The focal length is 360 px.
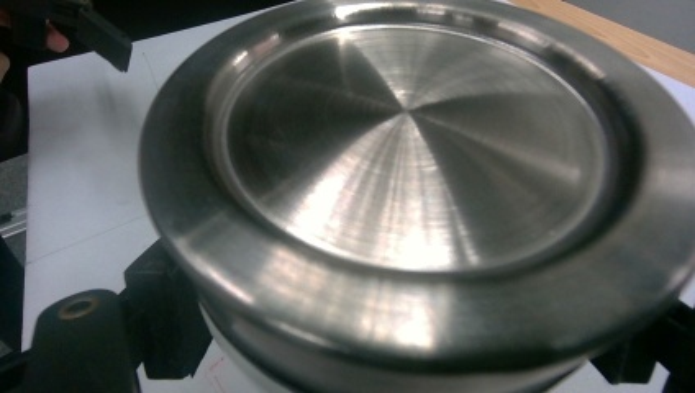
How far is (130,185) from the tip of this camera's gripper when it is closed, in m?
0.215

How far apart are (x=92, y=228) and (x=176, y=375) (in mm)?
197

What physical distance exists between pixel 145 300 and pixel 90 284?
17.0 cm

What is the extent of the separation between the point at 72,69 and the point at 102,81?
0.141 feet

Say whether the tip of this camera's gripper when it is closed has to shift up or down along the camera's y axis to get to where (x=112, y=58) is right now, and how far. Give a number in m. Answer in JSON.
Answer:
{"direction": "up", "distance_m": 0.106}

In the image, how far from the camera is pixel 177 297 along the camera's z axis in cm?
7.6

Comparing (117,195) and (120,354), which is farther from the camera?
(117,195)

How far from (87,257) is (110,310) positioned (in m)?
0.187

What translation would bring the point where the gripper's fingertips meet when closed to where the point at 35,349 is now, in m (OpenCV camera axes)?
(-0.061, 0.017, -0.054)

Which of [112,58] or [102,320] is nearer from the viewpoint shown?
[102,320]

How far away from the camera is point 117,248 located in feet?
0.722

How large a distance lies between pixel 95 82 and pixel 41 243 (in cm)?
18.2

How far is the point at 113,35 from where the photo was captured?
0.792 ft

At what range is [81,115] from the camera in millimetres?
304

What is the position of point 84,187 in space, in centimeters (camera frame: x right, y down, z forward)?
(-18.7, -0.7, 25.3)

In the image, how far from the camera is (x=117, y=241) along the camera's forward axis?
0.732ft

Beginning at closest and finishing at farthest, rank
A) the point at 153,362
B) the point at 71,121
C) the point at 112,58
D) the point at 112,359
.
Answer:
the point at 112,359 → the point at 153,362 → the point at 112,58 → the point at 71,121

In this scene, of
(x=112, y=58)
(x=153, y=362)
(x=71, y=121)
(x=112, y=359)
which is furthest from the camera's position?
(x=71, y=121)

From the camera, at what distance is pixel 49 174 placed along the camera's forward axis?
261 millimetres

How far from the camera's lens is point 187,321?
3.11 inches

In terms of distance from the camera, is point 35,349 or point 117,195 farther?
point 117,195

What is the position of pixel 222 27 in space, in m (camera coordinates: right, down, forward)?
(-0.140, -0.193, 0.399)

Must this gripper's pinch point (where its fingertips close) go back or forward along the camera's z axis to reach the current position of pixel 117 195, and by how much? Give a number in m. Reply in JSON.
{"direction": "forward", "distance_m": 0.134}

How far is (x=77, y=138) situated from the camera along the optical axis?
0.285 metres

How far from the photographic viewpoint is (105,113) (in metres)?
0.305

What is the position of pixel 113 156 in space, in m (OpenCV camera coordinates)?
(-0.179, -0.032, 0.272)
